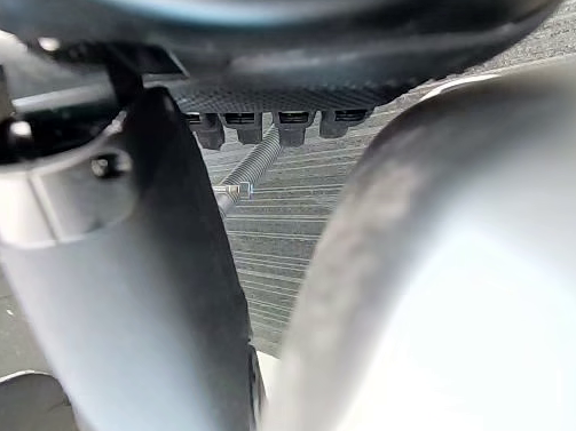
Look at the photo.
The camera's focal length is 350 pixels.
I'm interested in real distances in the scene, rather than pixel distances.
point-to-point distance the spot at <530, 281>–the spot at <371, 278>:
5.0 centimetres.
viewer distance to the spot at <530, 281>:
11.7 centimetres.
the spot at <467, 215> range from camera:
12.4 centimetres.
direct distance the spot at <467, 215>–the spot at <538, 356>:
4.9 centimetres.
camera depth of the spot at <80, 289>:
5.2 centimetres.
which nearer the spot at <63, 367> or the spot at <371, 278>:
The spot at <63, 367>.
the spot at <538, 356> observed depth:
11.5 centimetres.
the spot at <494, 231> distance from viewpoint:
12.2 centimetres.
